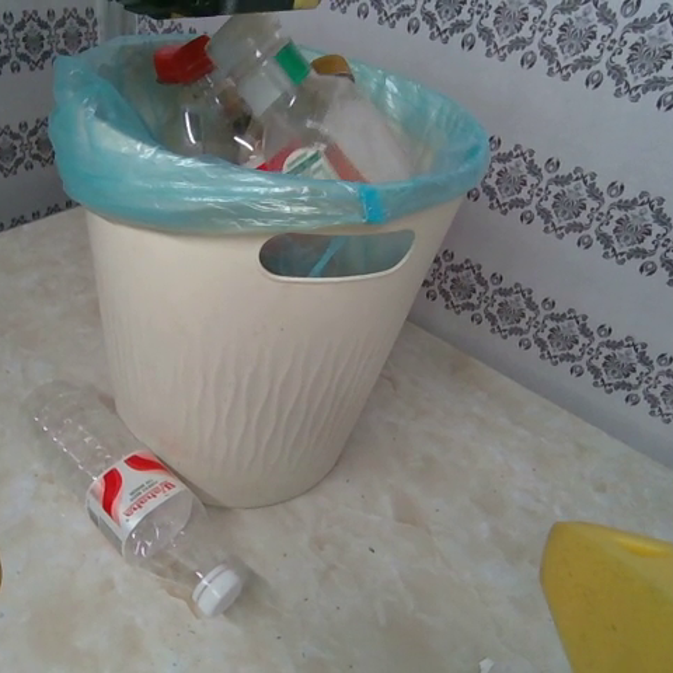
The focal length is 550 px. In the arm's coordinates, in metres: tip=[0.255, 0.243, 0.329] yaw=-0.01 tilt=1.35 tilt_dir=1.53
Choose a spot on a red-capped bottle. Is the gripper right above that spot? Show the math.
Red-capped bottle: at (187, 84)
Spot straight below the gripper: below the image
Gap right in the image ≈ -0.054 m
Gap up in the image ≈ 0.376 m
Image right, in the arm's axes = (cos(yaw), sin(yaw)) = (cos(-0.01), sin(-0.01)) = (1.000, -0.010)
Image up, in the arm's axes = (-sin(yaw), cos(yaw)) = (0.010, 1.000)
Move = gap right · image right + gap up · image up = -0.054 · (1.000, -0.010) + 0.376 · (0.010, 1.000) = (-0.050, 0.377) m
Target = tip + move = (0.255, 0.243) + (-0.050, 0.377) = (0.205, 0.620) m
Length of the move = √((-0.050)² + 0.377²) = 0.380 m
Lined up (within 0.02 m)? 0.380 ≥ 0.02, so no
